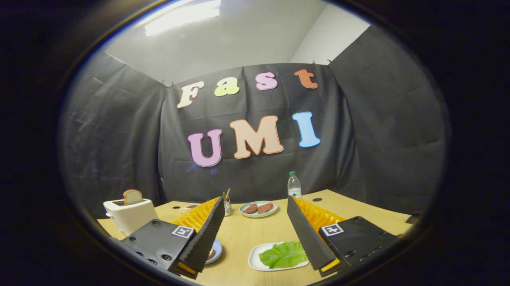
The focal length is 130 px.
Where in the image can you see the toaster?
(129, 216)

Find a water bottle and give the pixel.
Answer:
(293,185)

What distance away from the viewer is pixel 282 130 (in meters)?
1.009

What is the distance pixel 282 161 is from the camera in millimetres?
966

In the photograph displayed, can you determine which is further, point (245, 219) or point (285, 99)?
point (285, 99)

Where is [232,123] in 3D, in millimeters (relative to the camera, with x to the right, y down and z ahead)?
(-214, -233, 1038)

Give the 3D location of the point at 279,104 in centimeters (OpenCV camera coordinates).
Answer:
(17.8, -43.1, 105.1)

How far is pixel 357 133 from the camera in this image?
87.7 cm

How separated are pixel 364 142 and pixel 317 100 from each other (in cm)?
59.6

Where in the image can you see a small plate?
(217,250)

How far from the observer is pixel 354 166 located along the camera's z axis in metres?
0.847

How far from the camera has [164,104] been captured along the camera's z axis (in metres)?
1.119

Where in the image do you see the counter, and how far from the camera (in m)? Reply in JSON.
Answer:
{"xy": [255, 234], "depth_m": 0.402}

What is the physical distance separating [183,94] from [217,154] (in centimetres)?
88.8

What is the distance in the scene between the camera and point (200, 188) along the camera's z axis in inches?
37.64

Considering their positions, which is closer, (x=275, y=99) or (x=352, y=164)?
(x=352, y=164)

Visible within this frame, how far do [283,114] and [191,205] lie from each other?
3.635 feet

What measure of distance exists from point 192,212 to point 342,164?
3.486 feet

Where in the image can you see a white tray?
(255,258)

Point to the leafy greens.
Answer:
[283, 254]

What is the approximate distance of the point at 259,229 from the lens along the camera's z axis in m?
0.442

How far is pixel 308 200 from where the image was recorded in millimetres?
689

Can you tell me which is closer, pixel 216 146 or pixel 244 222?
pixel 244 222
